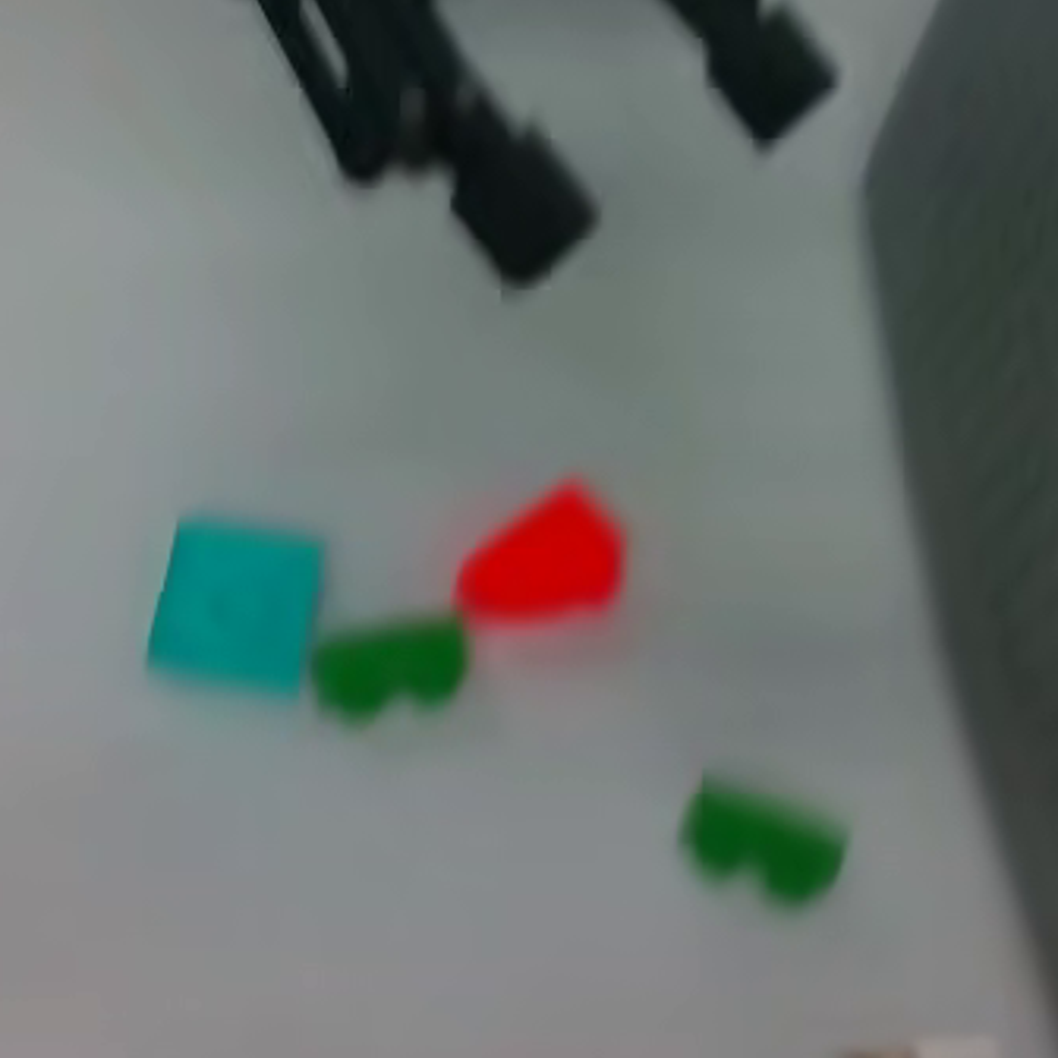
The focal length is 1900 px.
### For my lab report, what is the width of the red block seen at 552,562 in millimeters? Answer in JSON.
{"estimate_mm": 26}

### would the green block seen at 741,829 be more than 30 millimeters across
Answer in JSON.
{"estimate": false}

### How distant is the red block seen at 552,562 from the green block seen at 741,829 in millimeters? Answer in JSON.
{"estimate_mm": 67}

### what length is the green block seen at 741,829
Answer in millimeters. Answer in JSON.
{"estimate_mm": 32}

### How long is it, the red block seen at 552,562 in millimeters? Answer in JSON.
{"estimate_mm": 36}

